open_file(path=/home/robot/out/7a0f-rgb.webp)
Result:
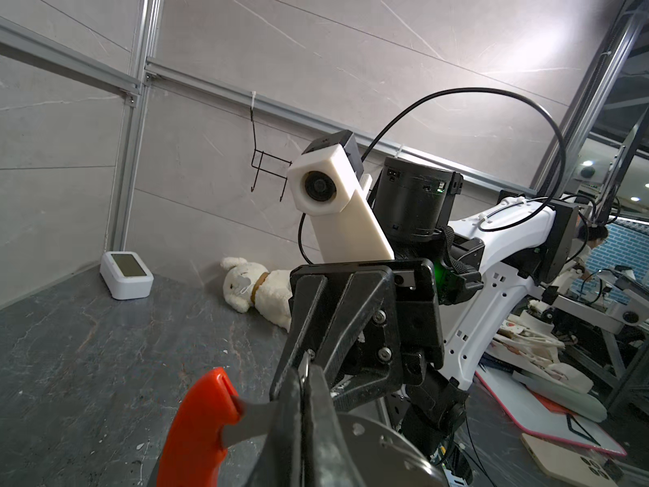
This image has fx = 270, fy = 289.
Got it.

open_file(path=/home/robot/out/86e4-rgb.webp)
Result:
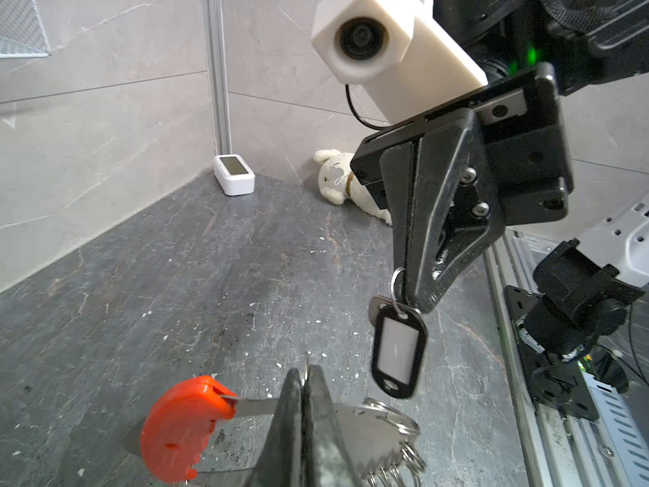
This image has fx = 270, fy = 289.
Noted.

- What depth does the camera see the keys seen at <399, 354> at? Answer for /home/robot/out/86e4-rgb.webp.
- about 115 millimetres
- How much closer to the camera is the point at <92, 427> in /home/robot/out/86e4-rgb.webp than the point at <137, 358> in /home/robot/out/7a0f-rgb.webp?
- 180 millimetres
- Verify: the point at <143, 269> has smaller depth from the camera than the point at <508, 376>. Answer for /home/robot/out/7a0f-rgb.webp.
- yes
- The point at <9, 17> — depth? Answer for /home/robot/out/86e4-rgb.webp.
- about 273 millimetres
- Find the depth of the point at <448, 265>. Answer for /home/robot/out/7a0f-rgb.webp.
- about 281 millimetres
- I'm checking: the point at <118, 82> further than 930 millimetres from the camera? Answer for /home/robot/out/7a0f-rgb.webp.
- no
